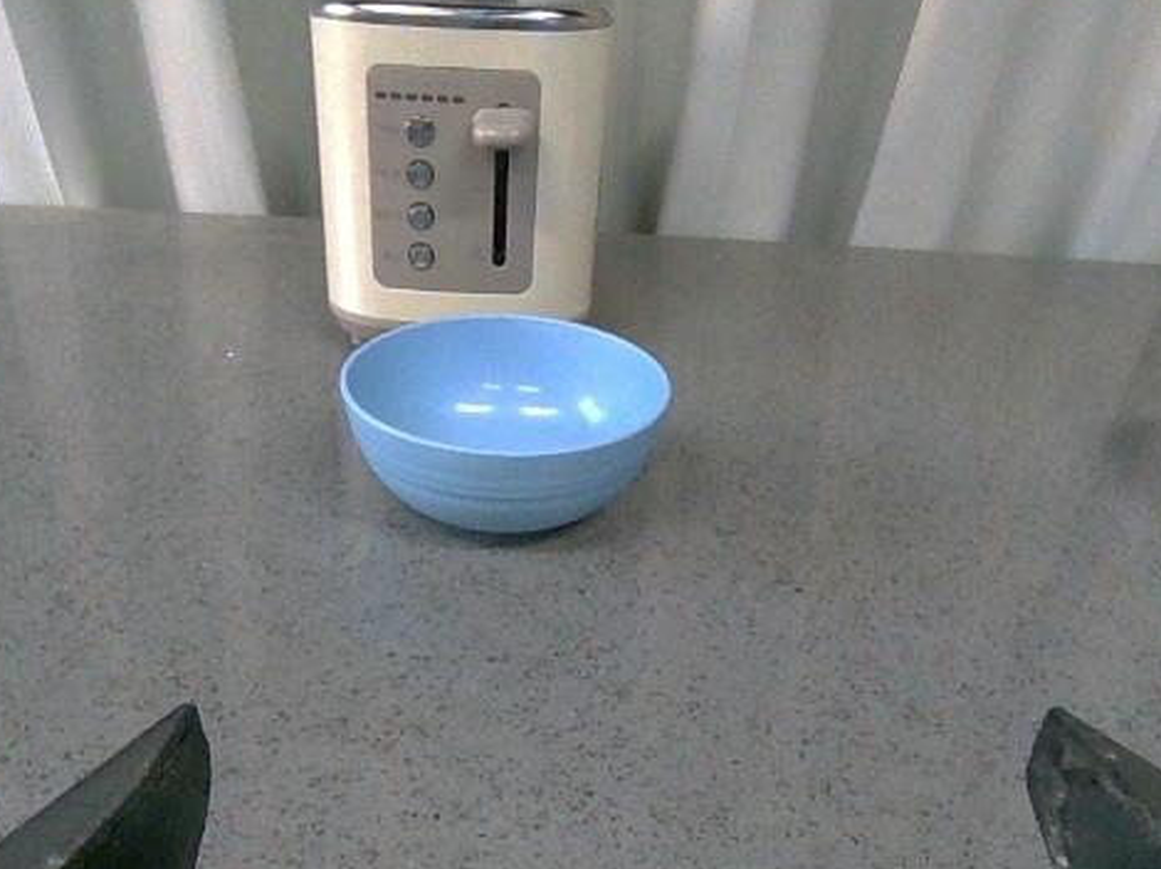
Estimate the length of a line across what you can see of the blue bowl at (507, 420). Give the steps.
Physical size ≈ 11.3 cm
Opposite edges: (352, 425), (655, 425)
Size in pixels = 655 − 352 = 303 px
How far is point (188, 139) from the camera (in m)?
0.77
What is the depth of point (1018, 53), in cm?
71.7
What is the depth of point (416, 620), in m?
0.36
